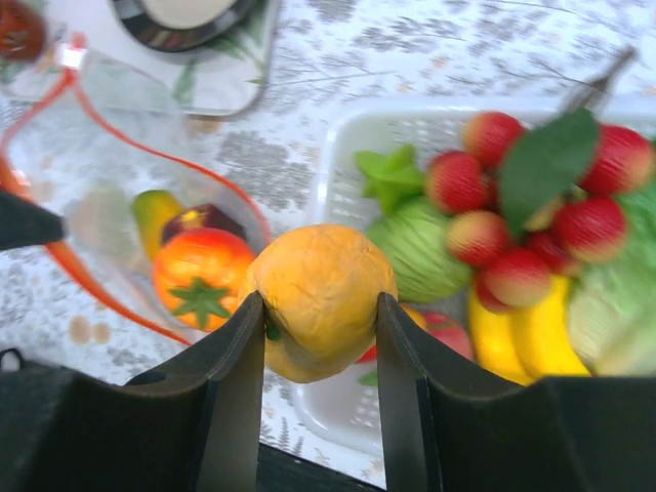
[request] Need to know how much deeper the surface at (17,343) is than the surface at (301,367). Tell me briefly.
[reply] 43.6 cm, approximately.
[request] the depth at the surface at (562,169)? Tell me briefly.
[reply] About 21.1 cm from the camera.
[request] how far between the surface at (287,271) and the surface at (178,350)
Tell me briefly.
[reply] Estimated: 39.9 cm.
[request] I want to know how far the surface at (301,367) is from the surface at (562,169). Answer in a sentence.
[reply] They're about 17.2 cm apart.
